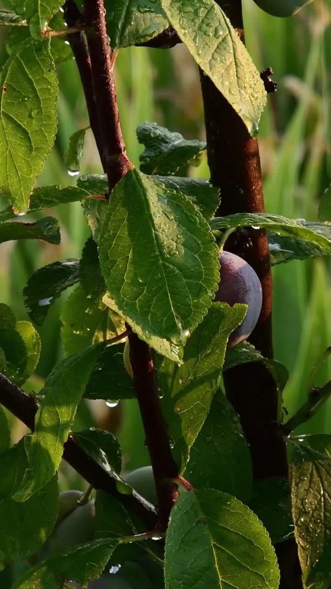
greater camera distance (the green leaf at (157, 258), the dark purple plum at (240, 292))	the dark purple plum
measured depth of the sunlit leaf at (196, 377)	0.435 meters
measured depth of pixel (124, 193)	0.389 meters
pixel (14, 101)-pixel (248, 370) closer to camera	pixel (14, 101)
